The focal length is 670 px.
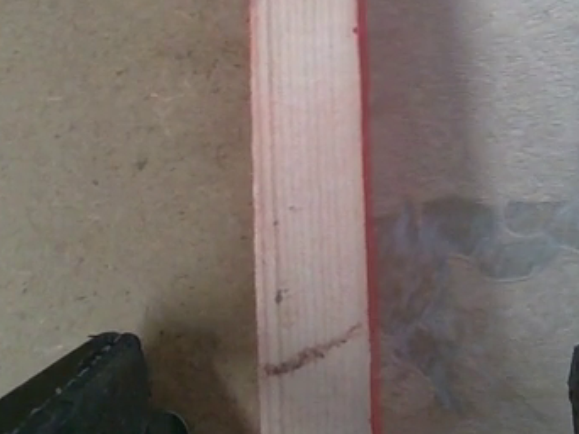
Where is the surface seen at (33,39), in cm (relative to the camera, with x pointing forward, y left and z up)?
(11.7, 4.4, 3.1)

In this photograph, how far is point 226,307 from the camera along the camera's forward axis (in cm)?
11.3

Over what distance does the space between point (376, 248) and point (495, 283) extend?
0.066ft

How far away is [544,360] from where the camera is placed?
0.347ft

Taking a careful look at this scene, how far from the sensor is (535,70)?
104mm

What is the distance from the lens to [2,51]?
118mm

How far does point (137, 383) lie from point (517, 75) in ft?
0.244

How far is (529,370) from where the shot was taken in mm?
106

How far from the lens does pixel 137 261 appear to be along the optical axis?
115 millimetres

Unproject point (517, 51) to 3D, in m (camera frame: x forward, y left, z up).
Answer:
(0.104, -0.038, 0.027)

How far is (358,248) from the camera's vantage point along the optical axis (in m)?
0.092

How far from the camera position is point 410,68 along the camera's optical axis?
0.353 ft

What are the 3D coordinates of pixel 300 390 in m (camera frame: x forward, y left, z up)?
(0.095, -0.002, -0.024)

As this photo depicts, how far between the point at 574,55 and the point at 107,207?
82mm

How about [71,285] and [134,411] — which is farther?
[71,285]

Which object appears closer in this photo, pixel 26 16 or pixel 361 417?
pixel 361 417

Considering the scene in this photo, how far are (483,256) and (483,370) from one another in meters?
0.018

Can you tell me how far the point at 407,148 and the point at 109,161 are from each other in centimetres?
5.0

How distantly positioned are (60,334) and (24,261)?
1.4cm

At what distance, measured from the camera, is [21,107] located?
0.118 meters
